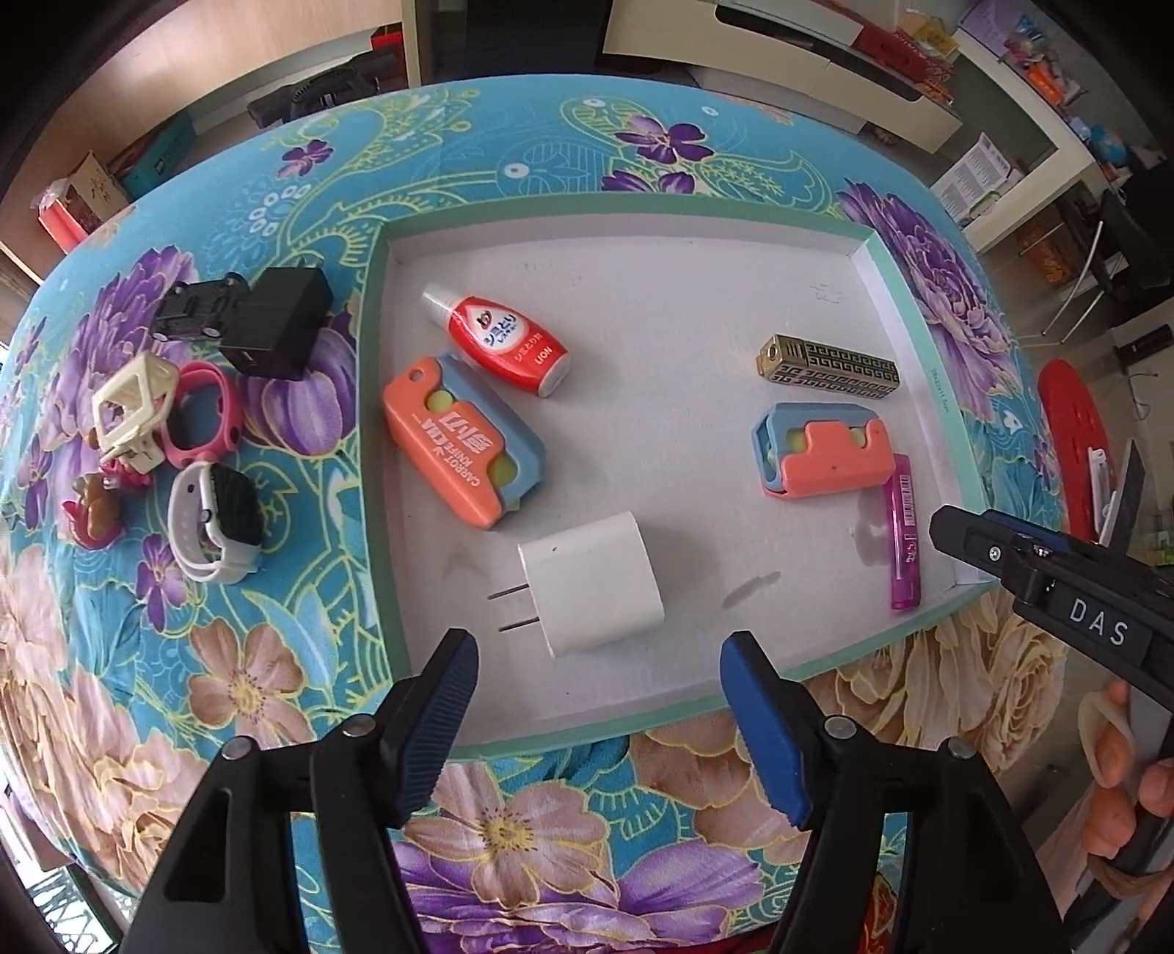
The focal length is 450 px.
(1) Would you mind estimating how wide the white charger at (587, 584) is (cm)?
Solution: 4.2 cm
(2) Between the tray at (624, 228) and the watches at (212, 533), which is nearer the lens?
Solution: The watches
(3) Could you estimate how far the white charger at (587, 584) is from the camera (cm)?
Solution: 15.0 cm
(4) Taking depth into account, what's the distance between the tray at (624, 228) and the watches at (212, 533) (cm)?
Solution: 24.0 cm
